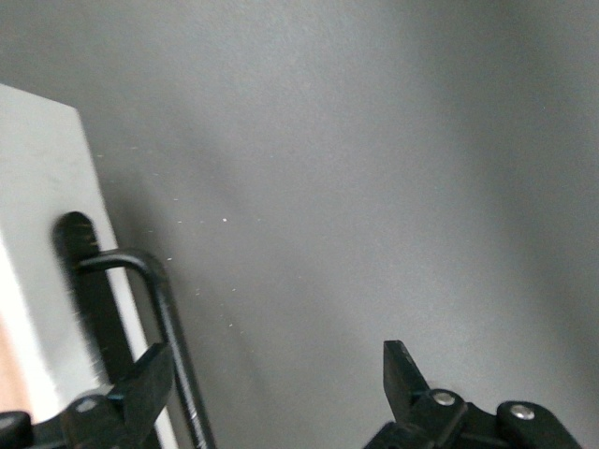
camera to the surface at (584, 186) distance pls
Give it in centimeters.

The depth is 32.5 centimeters.

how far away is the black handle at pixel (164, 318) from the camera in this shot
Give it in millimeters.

177 millimeters or so.

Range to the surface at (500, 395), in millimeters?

I'd estimate 357 millimeters.

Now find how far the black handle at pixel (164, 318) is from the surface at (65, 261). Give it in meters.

About 0.051 meters, straight-line.

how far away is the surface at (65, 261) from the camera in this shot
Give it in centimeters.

Around 15.5 centimeters.

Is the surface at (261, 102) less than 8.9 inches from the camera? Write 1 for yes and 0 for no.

0

